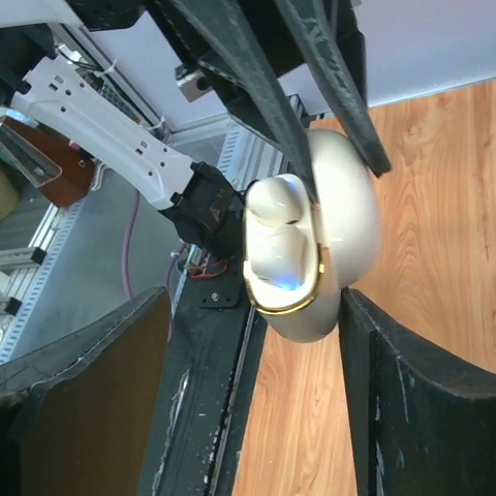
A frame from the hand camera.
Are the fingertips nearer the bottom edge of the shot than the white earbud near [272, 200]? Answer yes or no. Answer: yes
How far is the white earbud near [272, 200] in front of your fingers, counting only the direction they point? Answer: 0.4 in
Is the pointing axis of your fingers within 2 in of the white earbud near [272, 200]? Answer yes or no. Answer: yes
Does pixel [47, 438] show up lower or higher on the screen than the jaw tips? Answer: lower
